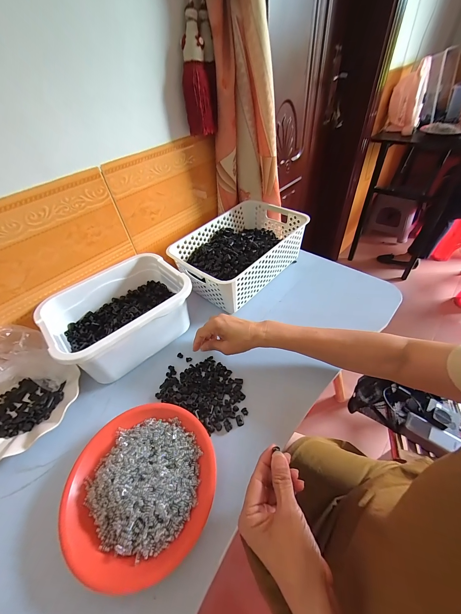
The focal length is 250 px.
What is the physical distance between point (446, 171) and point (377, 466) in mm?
1328

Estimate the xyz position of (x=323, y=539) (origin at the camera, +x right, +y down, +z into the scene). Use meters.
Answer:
(0.137, 0.340, 0.371)

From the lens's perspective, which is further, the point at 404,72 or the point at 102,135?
the point at 404,72

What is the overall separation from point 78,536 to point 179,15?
0.779 metres

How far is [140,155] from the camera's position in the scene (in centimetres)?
46.9

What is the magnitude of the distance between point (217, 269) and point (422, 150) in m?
1.347

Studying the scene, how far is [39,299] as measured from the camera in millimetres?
457

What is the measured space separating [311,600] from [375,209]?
1848mm

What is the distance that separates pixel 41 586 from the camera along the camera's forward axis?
10.99 inches

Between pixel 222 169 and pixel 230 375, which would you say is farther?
pixel 222 169

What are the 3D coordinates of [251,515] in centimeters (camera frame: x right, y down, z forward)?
(2.2, 21.7, 26.3)

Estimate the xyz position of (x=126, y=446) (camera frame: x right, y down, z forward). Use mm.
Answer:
(-148, 199, 356)

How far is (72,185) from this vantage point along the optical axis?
411 millimetres

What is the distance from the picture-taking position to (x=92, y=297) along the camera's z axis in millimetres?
508

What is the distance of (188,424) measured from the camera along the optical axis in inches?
15.09

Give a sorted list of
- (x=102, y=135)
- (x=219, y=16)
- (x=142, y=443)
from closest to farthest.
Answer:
(x=142, y=443) → (x=219, y=16) → (x=102, y=135)

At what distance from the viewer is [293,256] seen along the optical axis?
2.038 feet

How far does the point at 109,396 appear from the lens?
0.444 m

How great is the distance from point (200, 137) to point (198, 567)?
0.709 metres

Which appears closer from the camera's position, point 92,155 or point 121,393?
point 121,393

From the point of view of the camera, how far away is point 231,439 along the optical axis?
383 millimetres

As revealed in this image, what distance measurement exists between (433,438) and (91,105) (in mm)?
1144

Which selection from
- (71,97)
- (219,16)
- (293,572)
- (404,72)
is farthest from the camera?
(404,72)
